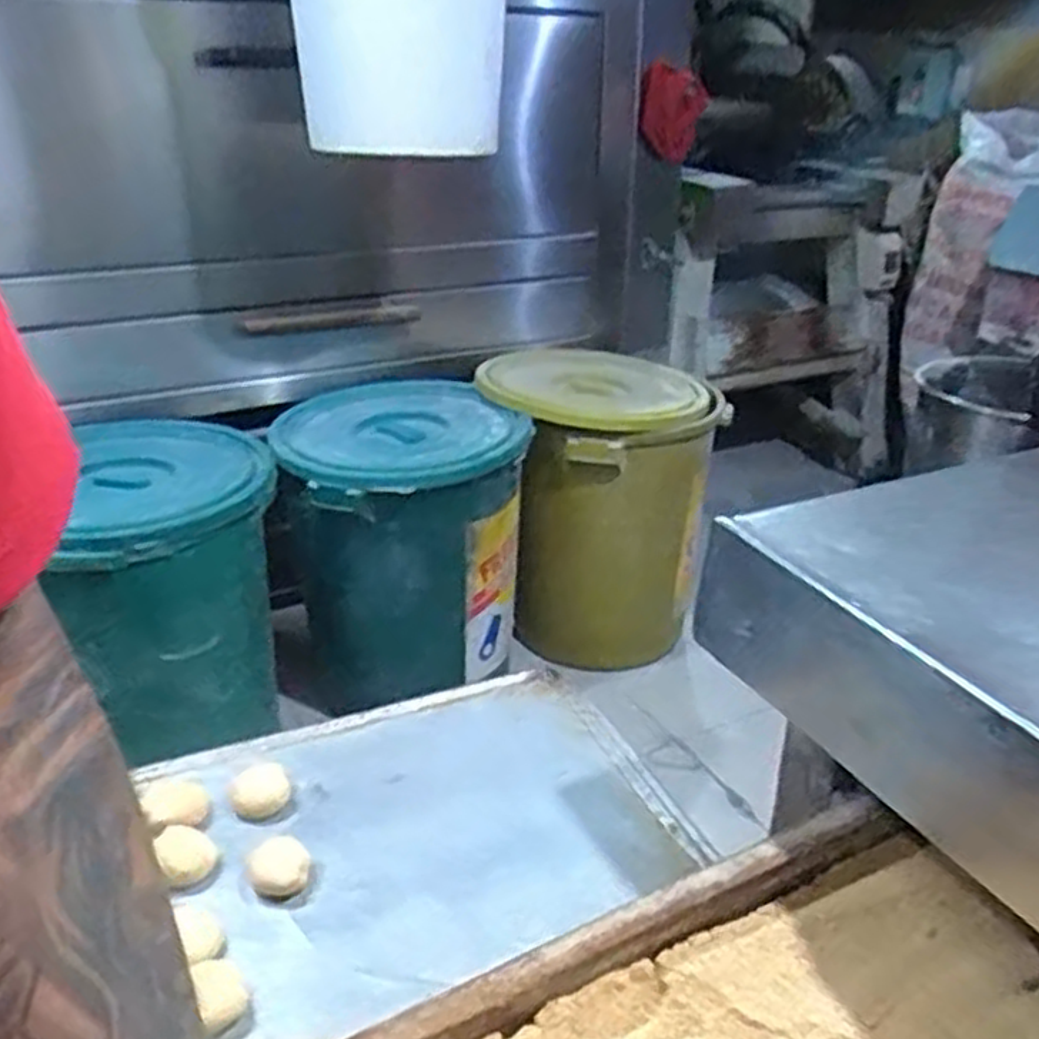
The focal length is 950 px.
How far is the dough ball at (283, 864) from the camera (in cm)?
72.8
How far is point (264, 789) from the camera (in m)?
0.788
